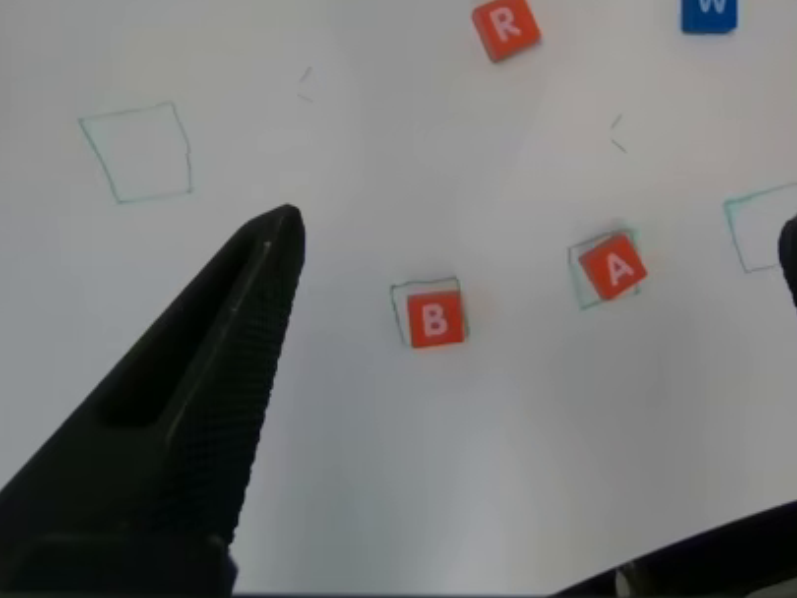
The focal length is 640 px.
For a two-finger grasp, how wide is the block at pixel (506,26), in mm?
Around 33 mm.
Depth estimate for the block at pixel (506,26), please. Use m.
Around 0.363 m.
